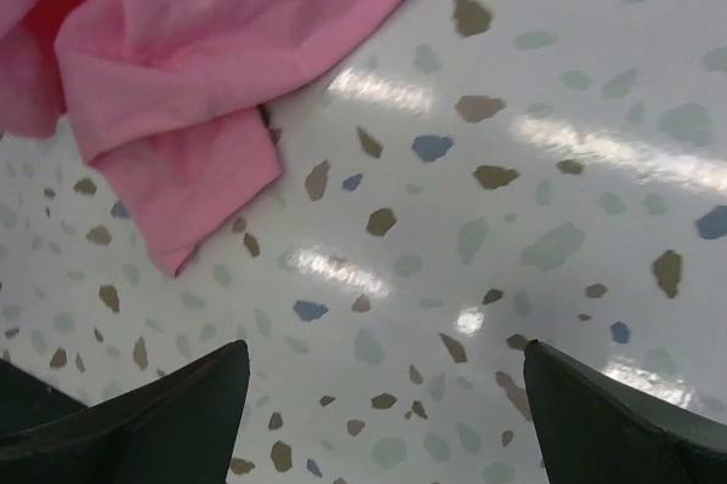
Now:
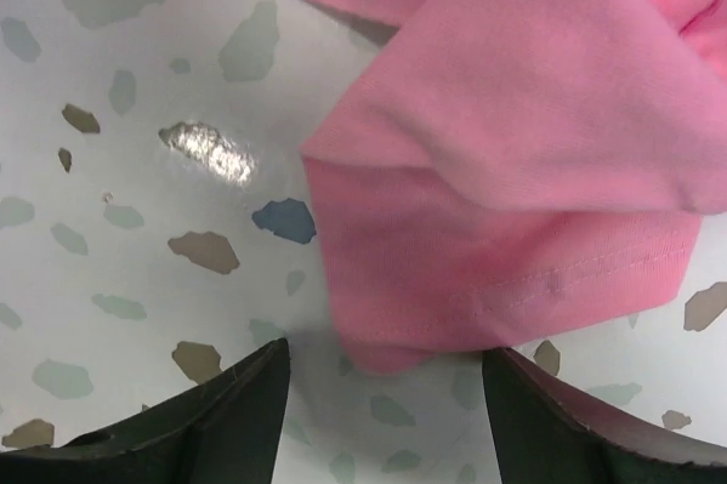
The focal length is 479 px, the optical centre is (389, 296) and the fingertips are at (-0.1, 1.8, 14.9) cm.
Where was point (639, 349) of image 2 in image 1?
[294, 222]
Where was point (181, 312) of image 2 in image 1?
[97, 271]
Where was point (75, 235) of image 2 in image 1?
[56, 245]
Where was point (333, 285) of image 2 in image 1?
[143, 233]
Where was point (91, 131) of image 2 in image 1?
[53, 196]
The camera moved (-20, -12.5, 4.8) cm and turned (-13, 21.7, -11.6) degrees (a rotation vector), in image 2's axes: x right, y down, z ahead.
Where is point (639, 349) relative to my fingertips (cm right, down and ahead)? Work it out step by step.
Same point in image 1: (294, 222)
Lens distortion: small
With the camera's turn undone = (294, 222) rotated by (13, -21.7, 11.6) degrees = (98, 36)
Shift in x = 98 - 639 = -541 px
Pixels from centre = 98 - 389 = -291 px
Depth = (focal length × move right - pixels from centre × move ahead) / shift = (479 × (-20) - (-291) × 4.8) / (-541) = (-9580 - (-1396.8)) / (-541) = -8183.2 / (-541) = 15.1 cm
Right of the camera = (x - centre x) × depth / focal length = (639 - 389) × 15.1 / 479 = 7.9 cm
Down from the camera = (y - centre y) × depth / focal length = (349 - 296) × 15.1 / 479 = 1.7 cm
From the fingertips = (right, down, depth) - fingertips = (7.9, 1.7, 15.1) - (-0.1, 1.8, 14.9) = (8.0, -0.1, 0.2) cm
Between the fingers? no
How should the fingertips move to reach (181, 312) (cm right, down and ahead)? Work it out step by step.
Same point in image 1: (97, 271)
Lens distortion: small
With the camera's turn undone = (97, 271) rotated by (13, -21.7, 11.6) degrees = (-253, 7)
Shift in x = -253 - 181 = -434 px
Pixels from centre = -253 - 389 = -642 px
Depth = (focal length × move right - pixels from centre × move ahead) / shift = (479 × (-20) - (-642) × 4.8) / (-434) = (-9580 - (-3081.6)) / (-434) = -6498.4 / (-434) = 15.0 cm
Right of the camera = (x - centre x) × depth / focal length = (181 - 389) × 15.0 / 479 = -6.5 cm
Down from the camera = (y - centre y) × depth / focal length = (312 - 296) × 15.0 / 479 = 0.5 cm
From the fingertips = (right, down, depth) - fingertips = (-6.5, 0.5, 15.0) - (-0.1, 1.8, 14.9) = (-6.4, -1.3, 0.1) cm
Between the fingers? no
